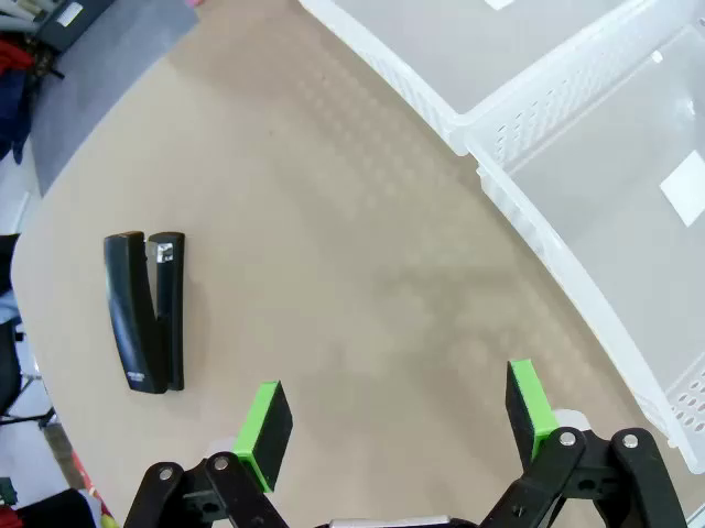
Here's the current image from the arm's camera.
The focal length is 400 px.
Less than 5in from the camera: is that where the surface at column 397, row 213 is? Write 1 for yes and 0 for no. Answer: 0
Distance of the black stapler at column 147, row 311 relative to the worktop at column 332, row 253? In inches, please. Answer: Around 5.2in, point to point.
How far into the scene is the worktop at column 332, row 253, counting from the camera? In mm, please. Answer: Maybe 259mm.
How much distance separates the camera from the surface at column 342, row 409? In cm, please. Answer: 24.8cm, roughly.
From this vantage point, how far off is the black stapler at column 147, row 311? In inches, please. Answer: 9.7in from the camera.
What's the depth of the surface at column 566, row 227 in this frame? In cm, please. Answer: That's 22.3cm.
